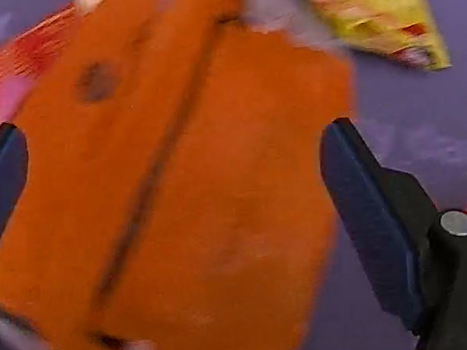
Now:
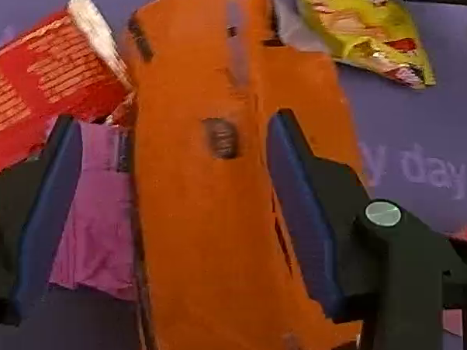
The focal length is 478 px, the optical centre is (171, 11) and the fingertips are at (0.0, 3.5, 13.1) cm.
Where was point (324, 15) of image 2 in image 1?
[324, 6]
